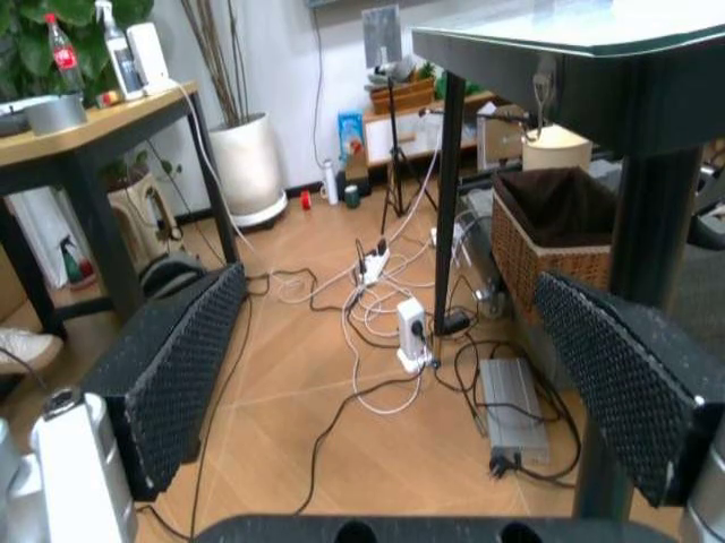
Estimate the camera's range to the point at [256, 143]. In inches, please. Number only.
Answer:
84.4
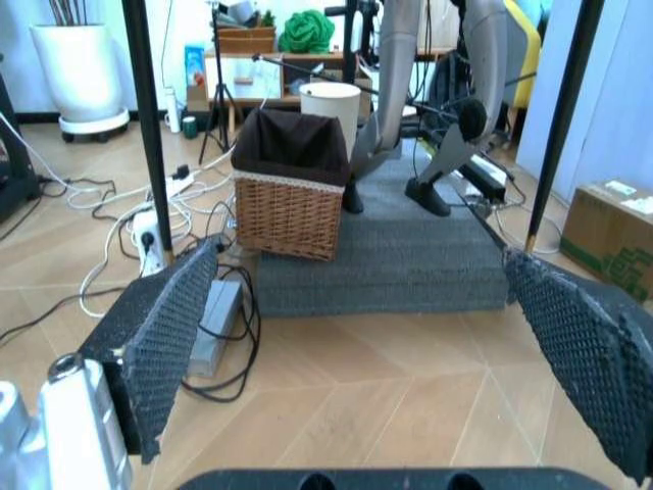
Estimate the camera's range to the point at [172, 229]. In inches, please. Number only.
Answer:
52.7
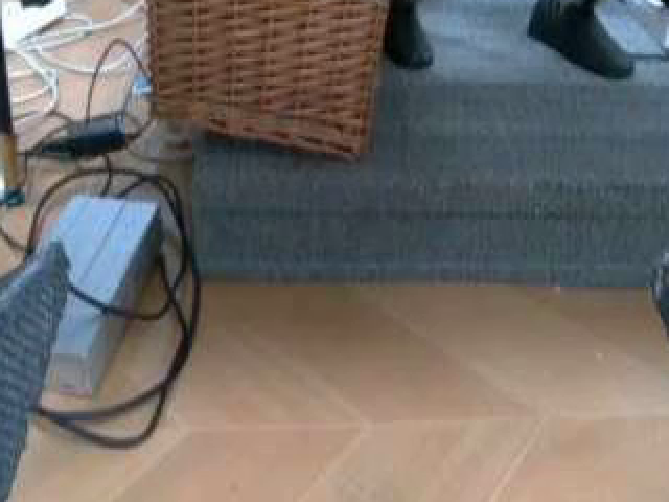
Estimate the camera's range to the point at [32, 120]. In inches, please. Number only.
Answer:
47.3
